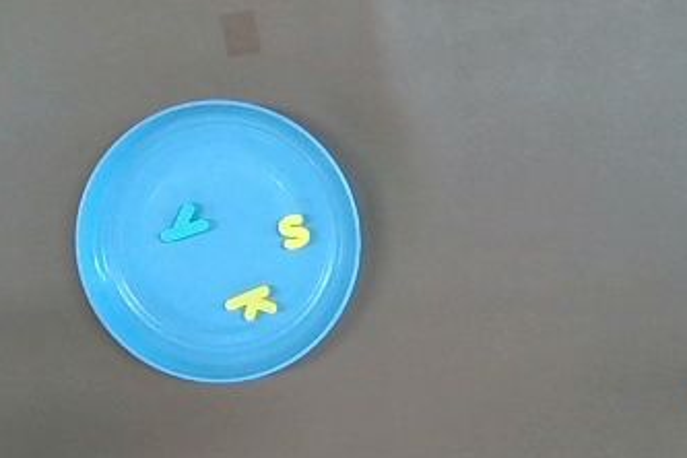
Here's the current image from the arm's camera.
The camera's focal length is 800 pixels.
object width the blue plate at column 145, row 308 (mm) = 200
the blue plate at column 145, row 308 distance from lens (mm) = 576
